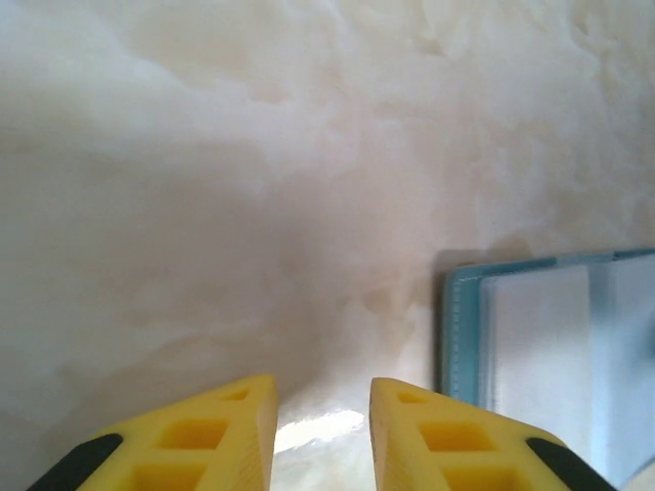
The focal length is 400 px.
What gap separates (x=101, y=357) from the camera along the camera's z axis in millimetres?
78

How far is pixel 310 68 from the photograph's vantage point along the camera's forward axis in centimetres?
9.9

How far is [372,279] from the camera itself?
0.110 m

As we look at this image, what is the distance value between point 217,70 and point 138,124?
21mm

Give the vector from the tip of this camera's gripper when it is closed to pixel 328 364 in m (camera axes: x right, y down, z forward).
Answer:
(0.001, -0.004, 0.010)

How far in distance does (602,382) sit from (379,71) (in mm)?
150

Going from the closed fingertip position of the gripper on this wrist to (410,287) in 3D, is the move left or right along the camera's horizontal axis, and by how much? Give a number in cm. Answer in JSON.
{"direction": "right", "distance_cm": 2.5}

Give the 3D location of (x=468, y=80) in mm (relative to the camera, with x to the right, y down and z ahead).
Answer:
(47, -54, 127)

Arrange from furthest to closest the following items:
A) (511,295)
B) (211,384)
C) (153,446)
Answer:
(511,295), (211,384), (153,446)

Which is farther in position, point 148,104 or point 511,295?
point 511,295

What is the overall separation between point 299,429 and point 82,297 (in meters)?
0.059

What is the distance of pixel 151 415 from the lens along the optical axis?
71 mm

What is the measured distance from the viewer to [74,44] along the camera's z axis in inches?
2.92

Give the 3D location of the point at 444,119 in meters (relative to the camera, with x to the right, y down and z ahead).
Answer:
(0.038, -0.040, 0.122)

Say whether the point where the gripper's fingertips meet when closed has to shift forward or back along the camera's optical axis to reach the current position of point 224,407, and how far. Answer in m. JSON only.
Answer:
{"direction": "back", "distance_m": 0.020}

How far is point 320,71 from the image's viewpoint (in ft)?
0.330

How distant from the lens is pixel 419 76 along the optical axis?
117 mm

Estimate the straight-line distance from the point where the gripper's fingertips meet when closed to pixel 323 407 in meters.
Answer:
0.012

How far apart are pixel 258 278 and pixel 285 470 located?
48mm

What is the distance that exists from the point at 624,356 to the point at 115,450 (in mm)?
195

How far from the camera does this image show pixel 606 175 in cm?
17.1

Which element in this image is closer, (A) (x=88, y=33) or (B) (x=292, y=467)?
(A) (x=88, y=33)

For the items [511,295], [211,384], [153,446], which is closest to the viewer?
[153,446]

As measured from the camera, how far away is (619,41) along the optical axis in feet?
0.570

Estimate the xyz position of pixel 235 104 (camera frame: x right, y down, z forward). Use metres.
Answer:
(-0.019, -0.032, 0.090)

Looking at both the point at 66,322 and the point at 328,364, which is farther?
the point at 328,364

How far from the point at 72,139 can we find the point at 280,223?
45 mm
